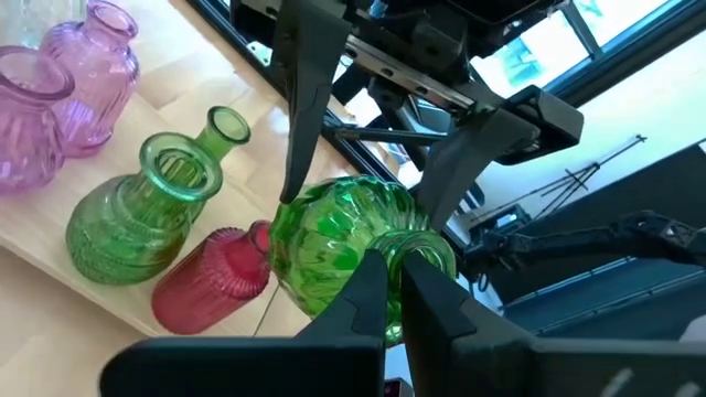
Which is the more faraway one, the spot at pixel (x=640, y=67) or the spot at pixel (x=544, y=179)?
spot at pixel (x=544, y=179)

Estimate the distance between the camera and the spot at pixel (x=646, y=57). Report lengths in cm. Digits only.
53.8

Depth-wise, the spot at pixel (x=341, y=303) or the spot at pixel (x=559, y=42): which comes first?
spot at pixel (x=341, y=303)

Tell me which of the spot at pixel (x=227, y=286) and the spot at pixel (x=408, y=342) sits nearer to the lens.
spot at pixel (x=408, y=342)

